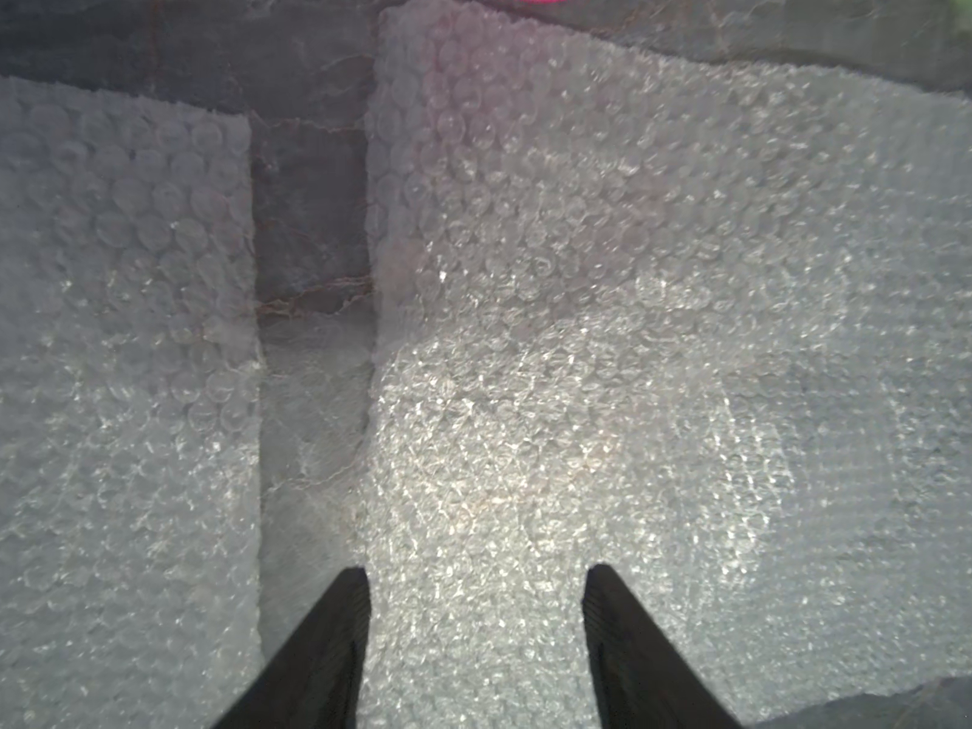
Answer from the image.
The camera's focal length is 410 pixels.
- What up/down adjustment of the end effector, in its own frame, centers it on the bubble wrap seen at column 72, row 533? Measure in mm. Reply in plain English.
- The gripper's vertical error to the bubble wrap seen at column 72, row 533, expressed in its own frame, is 29 mm down.
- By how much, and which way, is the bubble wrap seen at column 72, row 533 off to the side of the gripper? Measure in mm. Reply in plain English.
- Measured sideways from the fingers, the position of the bubble wrap seen at column 72, row 533 is 140 mm to the left.
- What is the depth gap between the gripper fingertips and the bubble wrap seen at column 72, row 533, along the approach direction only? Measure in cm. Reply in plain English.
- Counting only the direction the gripper points, the bubble wrap seen at column 72, row 533 is ahead of the jaw tips by 4.1 cm.
